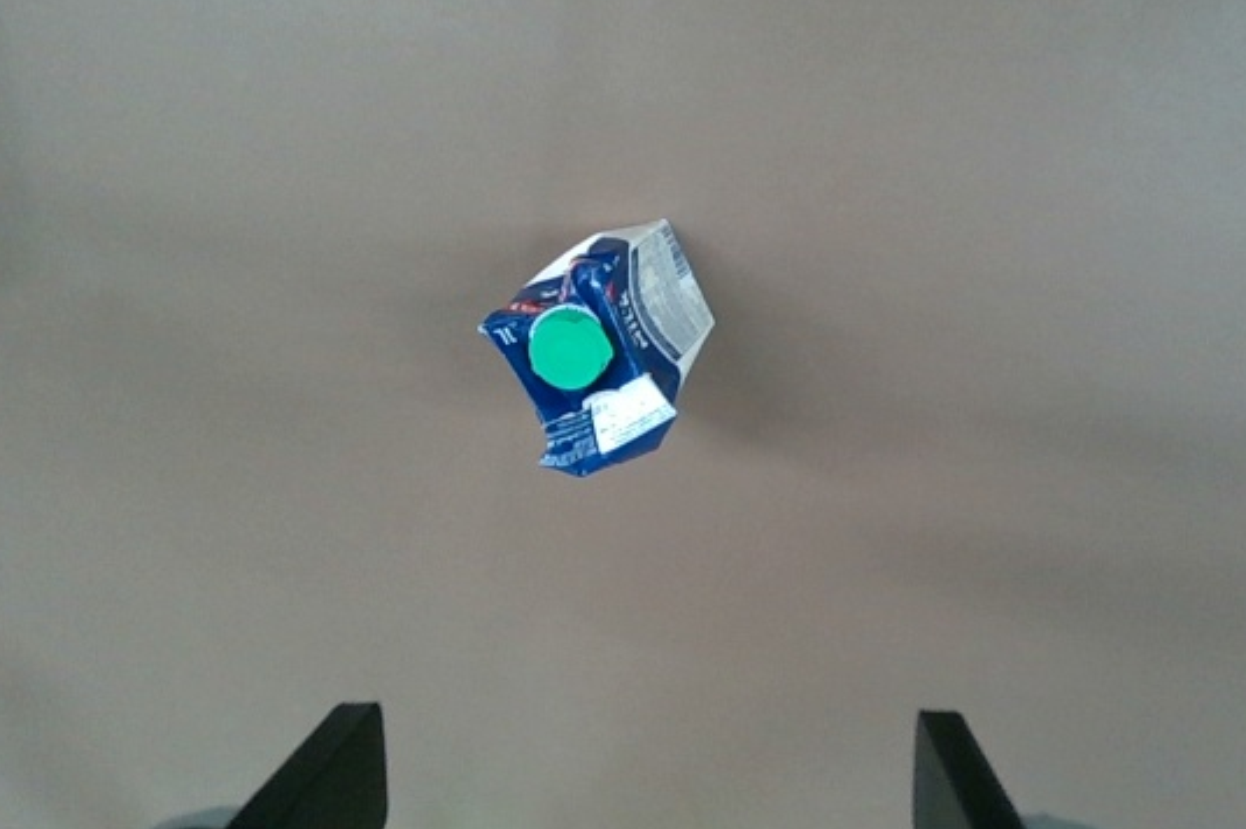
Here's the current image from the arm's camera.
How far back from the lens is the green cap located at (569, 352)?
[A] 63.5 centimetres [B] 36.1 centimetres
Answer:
B
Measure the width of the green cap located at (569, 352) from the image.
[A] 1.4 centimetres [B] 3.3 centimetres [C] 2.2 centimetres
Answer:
B
